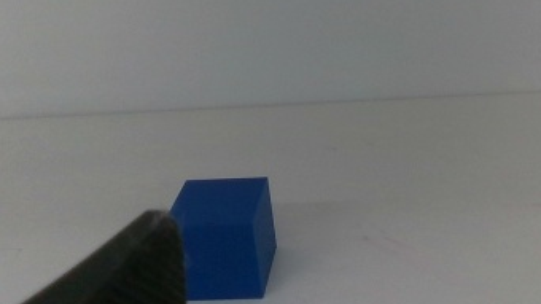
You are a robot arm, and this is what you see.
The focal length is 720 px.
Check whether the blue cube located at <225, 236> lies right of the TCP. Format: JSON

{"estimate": false}

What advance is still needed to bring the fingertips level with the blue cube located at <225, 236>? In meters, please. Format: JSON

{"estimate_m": 0.236}

